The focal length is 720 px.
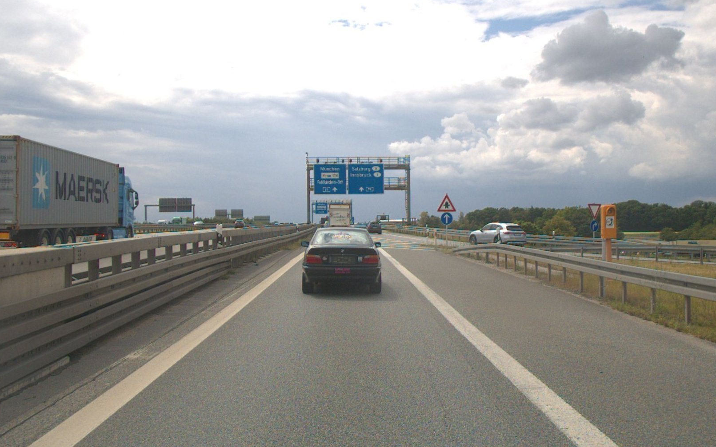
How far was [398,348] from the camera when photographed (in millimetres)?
8654

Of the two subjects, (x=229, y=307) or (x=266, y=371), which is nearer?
(x=266, y=371)

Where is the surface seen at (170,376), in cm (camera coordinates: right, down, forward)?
(-184, 144, 709)

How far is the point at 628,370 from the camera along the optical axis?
7.43m

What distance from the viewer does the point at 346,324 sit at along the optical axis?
1058cm

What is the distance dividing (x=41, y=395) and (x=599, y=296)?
1173 cm

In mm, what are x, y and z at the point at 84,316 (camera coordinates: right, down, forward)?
(-3485, 1130, 9197)

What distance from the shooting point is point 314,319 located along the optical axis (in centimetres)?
1101

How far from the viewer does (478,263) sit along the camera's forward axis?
25862 millimetres

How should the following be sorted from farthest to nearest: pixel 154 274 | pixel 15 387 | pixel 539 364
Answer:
pixel 154 274 > pixel 539 364 > pixel 15 387

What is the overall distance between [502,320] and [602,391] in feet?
15.3

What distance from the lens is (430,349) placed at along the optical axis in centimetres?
855

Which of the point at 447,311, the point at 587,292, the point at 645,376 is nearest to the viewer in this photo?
the point at 645,376

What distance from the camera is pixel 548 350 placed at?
337 inches

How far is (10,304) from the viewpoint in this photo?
20.7 ft

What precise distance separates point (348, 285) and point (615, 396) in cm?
807

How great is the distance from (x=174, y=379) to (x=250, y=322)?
152 inches

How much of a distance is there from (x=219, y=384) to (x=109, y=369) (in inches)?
52.1

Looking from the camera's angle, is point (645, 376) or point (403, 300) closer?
point (645, 376)

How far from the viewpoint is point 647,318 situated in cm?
1150

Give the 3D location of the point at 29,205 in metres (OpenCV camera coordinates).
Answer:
(-10.94, -0.57, 24.02)

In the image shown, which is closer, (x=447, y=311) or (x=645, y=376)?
(x=645, y=376)

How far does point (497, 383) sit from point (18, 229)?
20.6 m
